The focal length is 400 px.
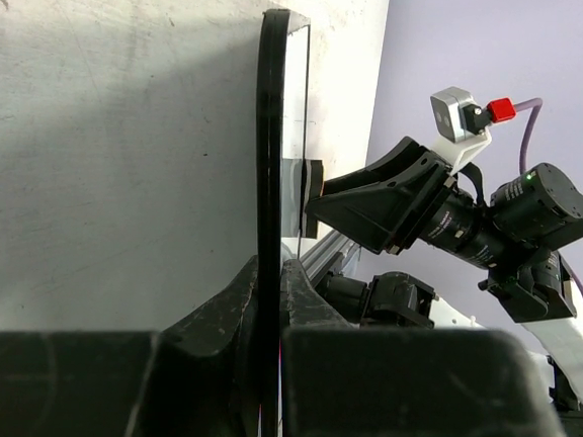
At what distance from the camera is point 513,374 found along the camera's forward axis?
0.031 meters

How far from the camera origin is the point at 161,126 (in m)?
0.197

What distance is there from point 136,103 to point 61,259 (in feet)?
0.244

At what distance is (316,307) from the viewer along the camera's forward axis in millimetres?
94

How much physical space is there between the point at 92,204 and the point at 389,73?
69.1 centimetres

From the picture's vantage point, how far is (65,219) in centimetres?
15.4

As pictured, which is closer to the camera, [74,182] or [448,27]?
[74,182]

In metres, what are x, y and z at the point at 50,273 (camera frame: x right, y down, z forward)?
(-0.094, 0.021, 0.153)

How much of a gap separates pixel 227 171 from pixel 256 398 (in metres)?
0.187

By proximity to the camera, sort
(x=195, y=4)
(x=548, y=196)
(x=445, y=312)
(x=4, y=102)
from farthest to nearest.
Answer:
(x=445, y=312)
(x=548, y=196)
(x=195, y=4)
(x=4, y=102)

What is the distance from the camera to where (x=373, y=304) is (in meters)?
0.520

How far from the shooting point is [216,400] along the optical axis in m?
0.053

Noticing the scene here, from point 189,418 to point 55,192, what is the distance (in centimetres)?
12.7

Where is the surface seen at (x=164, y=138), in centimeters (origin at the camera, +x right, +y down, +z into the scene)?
(-6.4, -4.1, 20.0)

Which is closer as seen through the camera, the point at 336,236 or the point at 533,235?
the point at 533,235

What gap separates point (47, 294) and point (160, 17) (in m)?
0.130

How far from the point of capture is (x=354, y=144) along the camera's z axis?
630 mm

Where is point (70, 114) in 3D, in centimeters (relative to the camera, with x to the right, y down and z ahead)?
(-8.3, -3.9, 14.8)

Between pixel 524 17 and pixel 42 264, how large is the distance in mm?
782

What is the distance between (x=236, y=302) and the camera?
96 millimetres

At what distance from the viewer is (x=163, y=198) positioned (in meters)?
0.210

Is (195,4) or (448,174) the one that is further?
(448,174)

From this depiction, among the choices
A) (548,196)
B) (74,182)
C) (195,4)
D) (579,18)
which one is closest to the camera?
(74,182)
